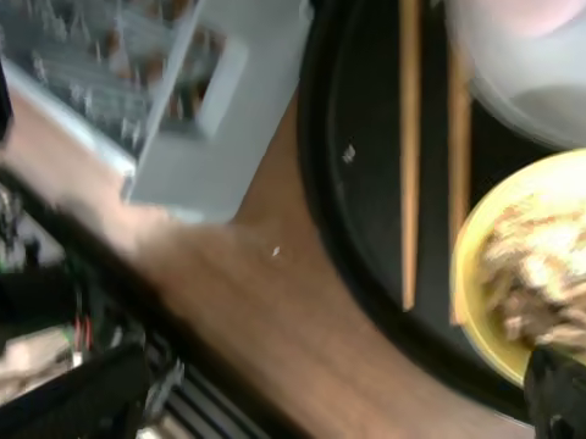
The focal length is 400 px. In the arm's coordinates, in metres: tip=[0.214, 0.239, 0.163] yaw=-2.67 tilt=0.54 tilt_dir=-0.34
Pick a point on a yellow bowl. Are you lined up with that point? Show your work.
Yellow bowl: pixel (474, 304)
Spot straight below the gripper: (437, 262)
Error right in the image ≈ 0.025 m
Error up in the image ≈ -0.012 m
Image right, in the arm's axes = (cos(yaw), sin(yaw)) = (cos(-2.67), sin(-2.67)) = (-0.891, -0.454)
Image up, in the arm's axes = (-sin(yaw), cos(yaw)) = (0.454, -0.891)
Move = error right · image right + error up · image up = 0.025 · (-0.891, -0.454) + (-0.012) · (0.454, -0.891) = (-0.028, -0.001) m
Goal = tip + move = (0.214, 0.239) + (-0.028, -0.001) = (0.186, 0.238) m
Length of the move = √((-0.028)² + (-0.001)²) = 0.028 m
Lined up (within 0.02 m)? 0.028 ≥ 0.02, so no
